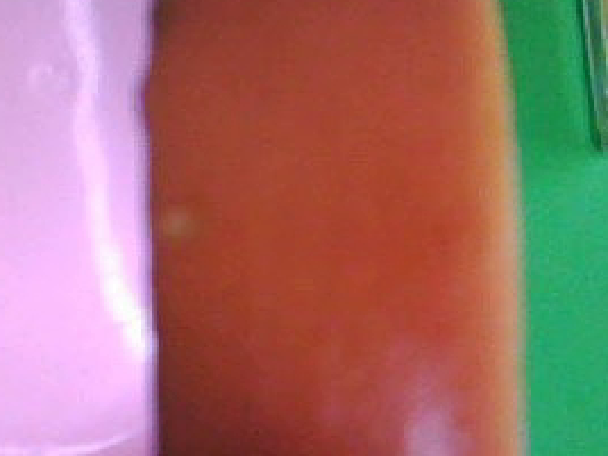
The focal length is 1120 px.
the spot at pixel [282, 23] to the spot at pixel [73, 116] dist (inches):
8
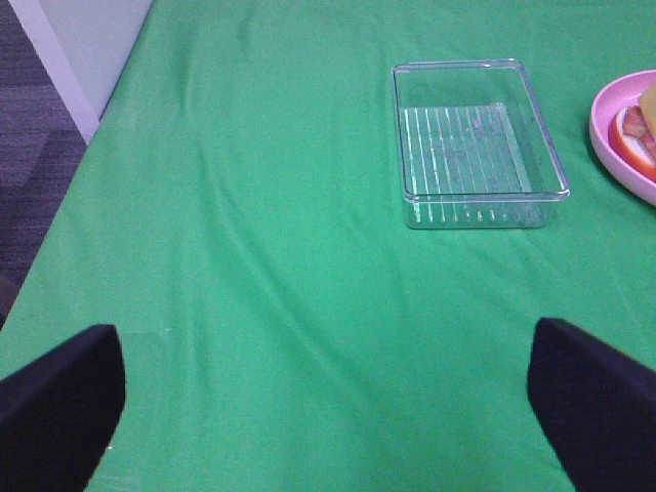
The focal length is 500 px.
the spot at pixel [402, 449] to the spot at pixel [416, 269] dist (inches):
6
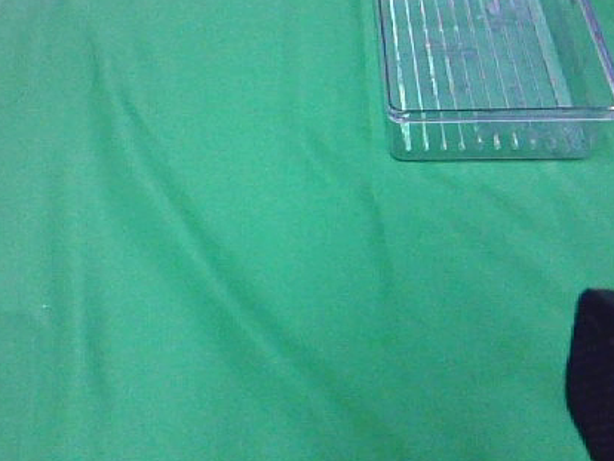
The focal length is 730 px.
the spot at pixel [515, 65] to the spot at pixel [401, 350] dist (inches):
9
